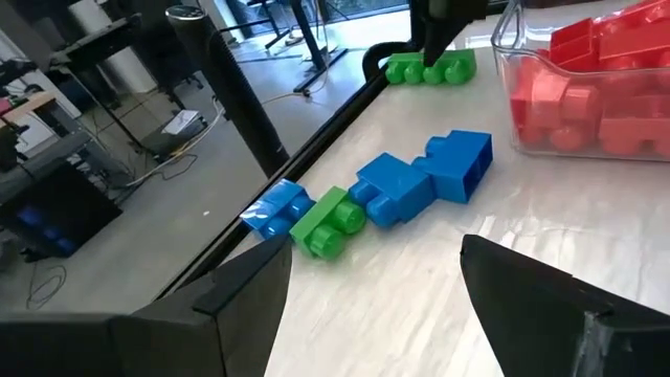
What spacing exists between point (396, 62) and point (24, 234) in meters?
2.668

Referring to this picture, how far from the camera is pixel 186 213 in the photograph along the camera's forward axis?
2.140 m

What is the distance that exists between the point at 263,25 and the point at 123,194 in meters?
2.696

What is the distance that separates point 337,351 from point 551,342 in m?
0.209

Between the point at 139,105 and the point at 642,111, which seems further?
the point at 139,105

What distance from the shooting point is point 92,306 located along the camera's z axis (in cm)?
179.2

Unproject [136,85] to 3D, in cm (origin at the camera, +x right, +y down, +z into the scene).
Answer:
(-222.4, -117.1, 371.2)

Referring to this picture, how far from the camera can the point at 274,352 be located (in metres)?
0.267

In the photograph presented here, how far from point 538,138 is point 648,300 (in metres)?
0.148

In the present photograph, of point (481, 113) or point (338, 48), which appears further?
point (338, 48)

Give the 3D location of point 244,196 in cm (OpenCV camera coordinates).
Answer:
(-56.1, 3.0, 203.4)

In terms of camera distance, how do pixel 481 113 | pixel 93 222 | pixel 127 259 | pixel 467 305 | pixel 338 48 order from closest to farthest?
1. pixel 467 305
2. pixel 481 113
3. pixel 127 259
4. pixel 93 222
5. pixel 338 48

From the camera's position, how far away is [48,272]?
87.18 inches

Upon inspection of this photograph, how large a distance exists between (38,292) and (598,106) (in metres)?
2.830

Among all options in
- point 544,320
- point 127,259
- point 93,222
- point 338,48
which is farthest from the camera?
point 338,48

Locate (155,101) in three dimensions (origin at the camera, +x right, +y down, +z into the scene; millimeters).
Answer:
(-2004, -991, 3697)

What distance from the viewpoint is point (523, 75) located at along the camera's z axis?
27.2 centimetres

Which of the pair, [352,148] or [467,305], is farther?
[352,148]

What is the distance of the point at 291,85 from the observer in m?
3.051

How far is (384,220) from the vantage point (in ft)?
0.991

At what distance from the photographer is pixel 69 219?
7.422 ft

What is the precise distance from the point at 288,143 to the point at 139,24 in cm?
171.8

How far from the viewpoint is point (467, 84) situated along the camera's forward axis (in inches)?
17.55
